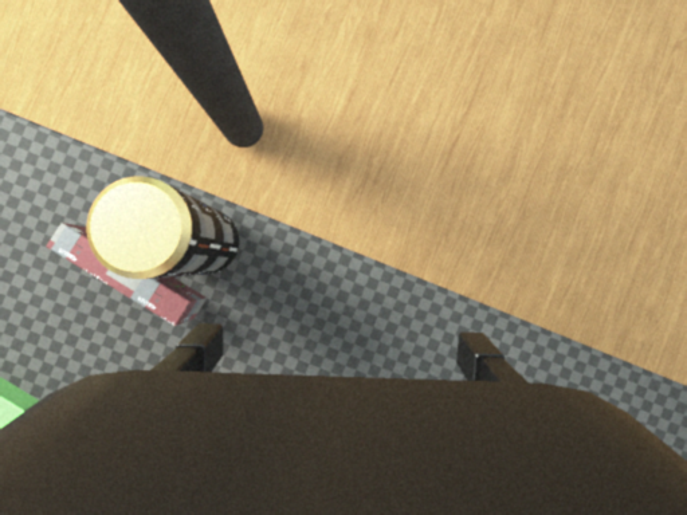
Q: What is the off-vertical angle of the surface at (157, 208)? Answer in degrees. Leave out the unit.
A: 90
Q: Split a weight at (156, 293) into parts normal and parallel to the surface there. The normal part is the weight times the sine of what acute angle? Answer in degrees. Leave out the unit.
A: 89
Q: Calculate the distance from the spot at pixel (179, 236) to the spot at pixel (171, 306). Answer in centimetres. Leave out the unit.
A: 10.6
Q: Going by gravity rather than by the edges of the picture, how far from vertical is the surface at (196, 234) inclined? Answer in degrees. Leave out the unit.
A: 1
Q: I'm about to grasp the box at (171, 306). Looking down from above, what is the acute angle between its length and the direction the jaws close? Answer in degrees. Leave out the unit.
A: 30
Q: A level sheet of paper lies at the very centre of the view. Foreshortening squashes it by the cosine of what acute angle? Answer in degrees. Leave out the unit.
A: 3
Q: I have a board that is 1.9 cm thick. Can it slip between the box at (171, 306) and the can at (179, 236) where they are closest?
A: Nope.
